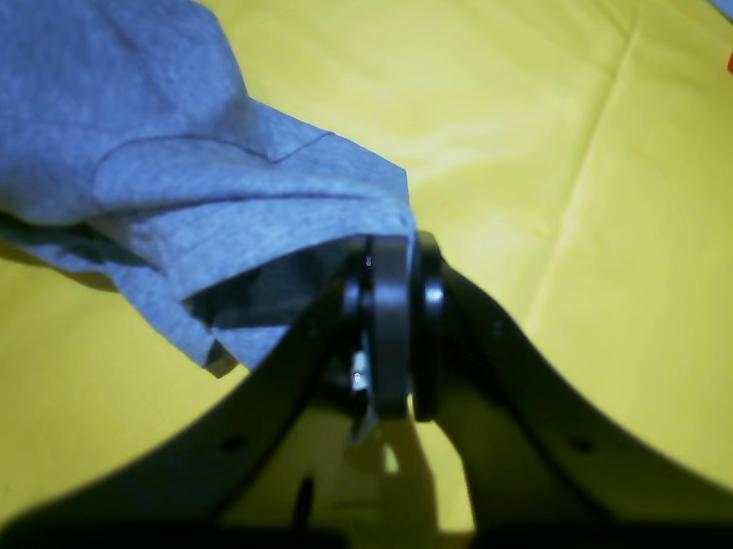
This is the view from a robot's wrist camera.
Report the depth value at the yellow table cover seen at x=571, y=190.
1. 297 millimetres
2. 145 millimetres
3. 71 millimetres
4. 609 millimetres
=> 1.
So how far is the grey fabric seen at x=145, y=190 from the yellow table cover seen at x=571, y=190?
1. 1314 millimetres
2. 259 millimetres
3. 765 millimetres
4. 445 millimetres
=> 2.
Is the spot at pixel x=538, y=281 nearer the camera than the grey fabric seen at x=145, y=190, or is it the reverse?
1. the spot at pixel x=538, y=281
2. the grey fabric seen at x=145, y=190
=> 2.
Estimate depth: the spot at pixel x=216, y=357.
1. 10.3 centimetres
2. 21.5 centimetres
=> 2.
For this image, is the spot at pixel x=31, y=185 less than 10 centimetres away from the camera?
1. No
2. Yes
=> 1.
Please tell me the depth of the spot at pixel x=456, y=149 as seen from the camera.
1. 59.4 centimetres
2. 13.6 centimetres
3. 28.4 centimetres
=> 3.
